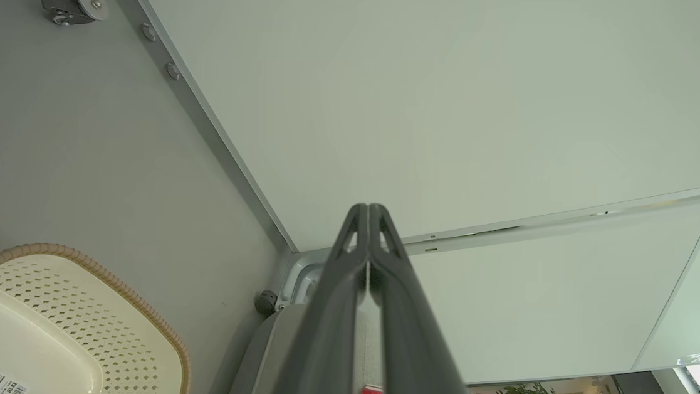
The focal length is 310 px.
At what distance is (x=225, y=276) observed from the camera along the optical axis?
2.417 feet

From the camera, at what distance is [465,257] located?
0.89 metres

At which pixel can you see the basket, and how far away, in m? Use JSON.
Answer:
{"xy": [51, 332], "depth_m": 0.363}

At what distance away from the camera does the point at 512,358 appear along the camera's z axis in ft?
3.93

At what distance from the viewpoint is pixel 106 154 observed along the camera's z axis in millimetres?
515

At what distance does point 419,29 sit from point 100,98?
0.57m

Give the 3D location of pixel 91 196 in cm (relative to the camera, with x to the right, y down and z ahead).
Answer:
(-40.1, -0.1, 47.8)

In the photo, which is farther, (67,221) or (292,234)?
(292,234)

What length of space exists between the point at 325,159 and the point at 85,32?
0.49 m

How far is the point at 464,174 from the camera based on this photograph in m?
0.73

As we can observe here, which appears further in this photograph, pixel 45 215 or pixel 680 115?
pixel 680 115

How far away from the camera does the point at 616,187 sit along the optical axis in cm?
69.9

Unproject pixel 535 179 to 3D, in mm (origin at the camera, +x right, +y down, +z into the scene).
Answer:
(442, -42, 717)

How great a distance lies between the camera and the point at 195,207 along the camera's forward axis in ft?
2.25

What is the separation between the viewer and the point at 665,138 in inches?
23.92

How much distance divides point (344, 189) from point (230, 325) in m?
0.42

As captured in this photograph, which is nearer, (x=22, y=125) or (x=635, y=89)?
(x=22, y=125)

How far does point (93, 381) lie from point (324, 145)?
559mm
